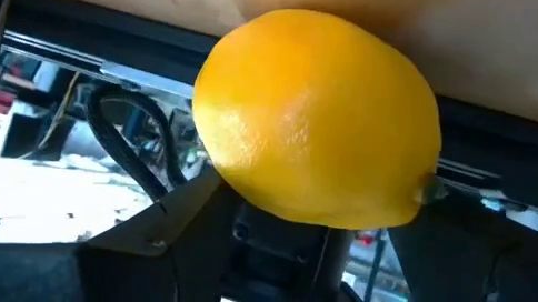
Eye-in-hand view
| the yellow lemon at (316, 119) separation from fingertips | 3.8 centimetres. |
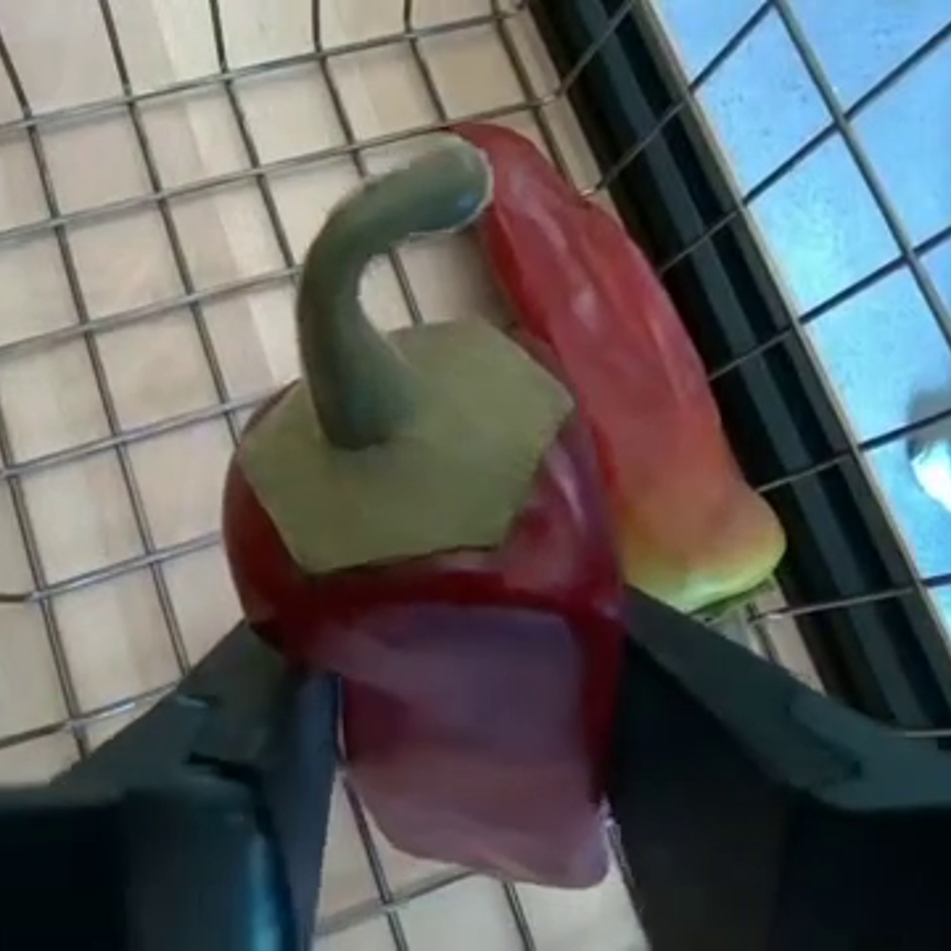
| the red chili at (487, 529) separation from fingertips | 3.6 centimetres. |
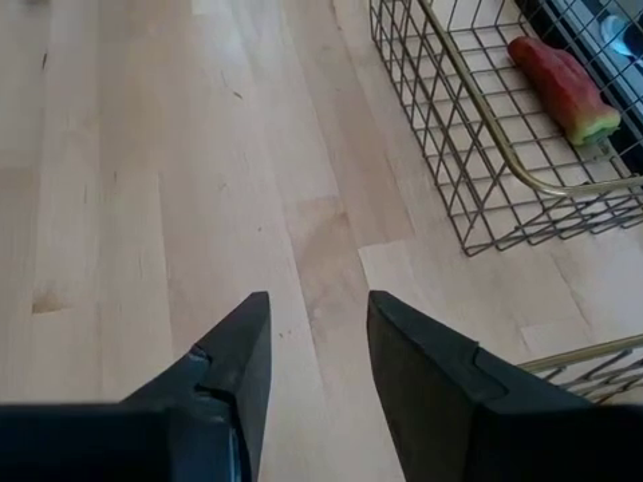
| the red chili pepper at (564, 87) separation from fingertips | 36.5 centimetres. |
